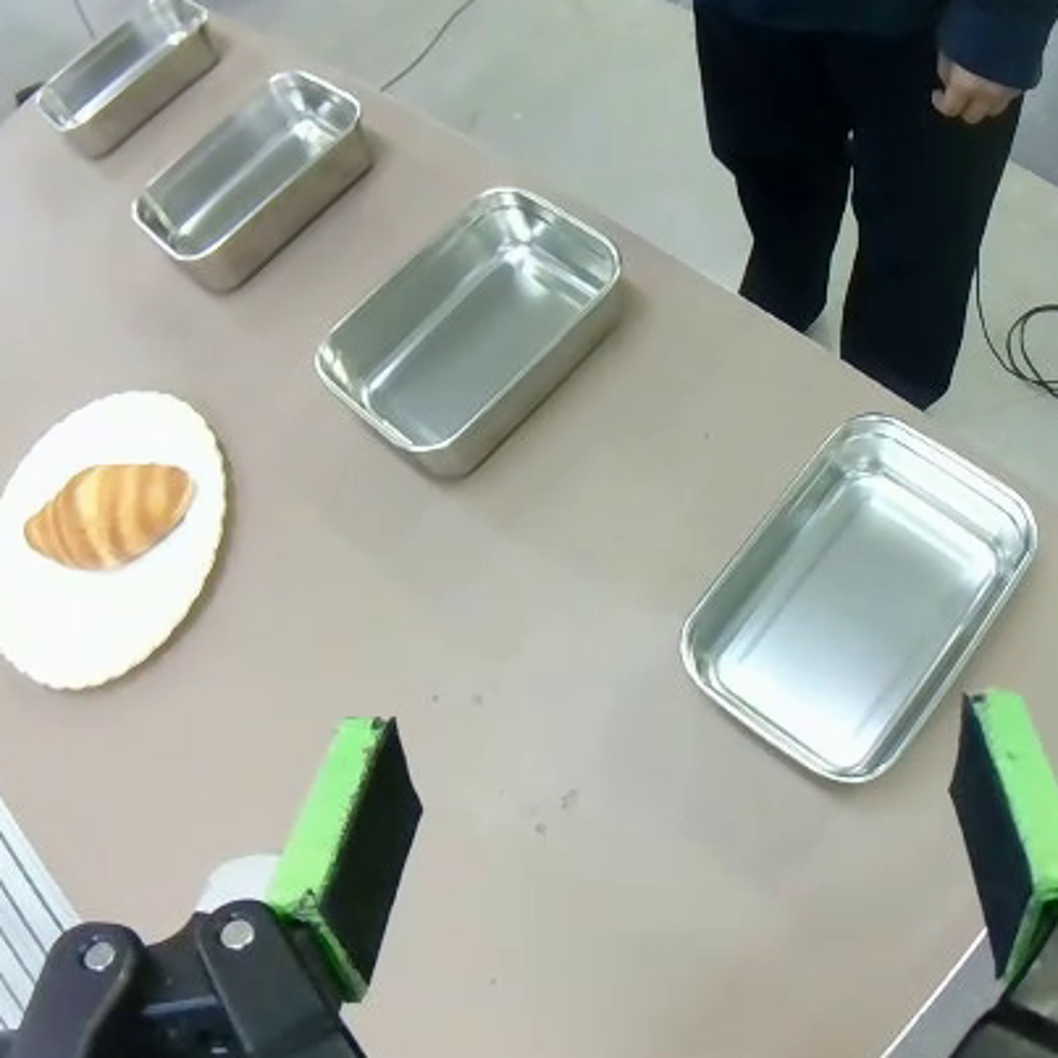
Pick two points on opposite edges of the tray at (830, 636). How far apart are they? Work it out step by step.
Real size ≈ 13.5 cm
Opposite edges: (765, 523), (958, 668)
Apparent size = √((958 − 765)² + (668 − 523)²) = 241 px
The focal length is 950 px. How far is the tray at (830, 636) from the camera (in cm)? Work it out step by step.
Depth = focal length × real size / apparent size = 950 × 13.5 / 241 = 53.2 cm
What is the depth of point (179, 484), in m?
0.579
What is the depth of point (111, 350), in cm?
66.5
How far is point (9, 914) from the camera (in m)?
0.625
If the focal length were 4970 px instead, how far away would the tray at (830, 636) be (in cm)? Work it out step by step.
Depth = focal length × real size / apparent size = 4970 × 13.5 / 241 = 278.4 cm
